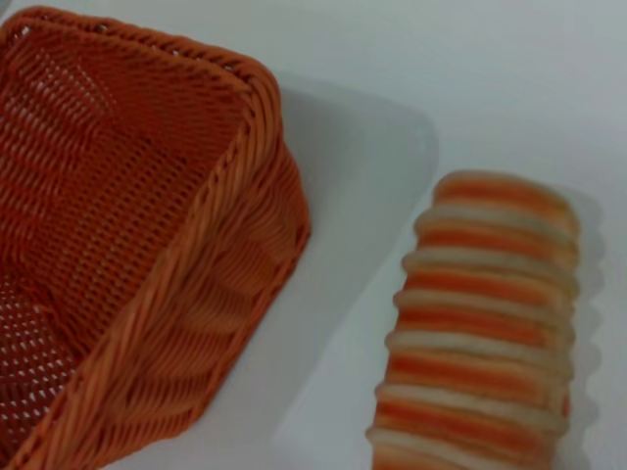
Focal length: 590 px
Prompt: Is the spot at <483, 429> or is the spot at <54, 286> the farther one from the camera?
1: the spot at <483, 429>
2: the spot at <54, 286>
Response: 2

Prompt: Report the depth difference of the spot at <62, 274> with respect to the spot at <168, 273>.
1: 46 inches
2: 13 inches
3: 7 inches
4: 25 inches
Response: 3

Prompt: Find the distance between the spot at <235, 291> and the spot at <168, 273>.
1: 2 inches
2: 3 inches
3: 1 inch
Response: 1

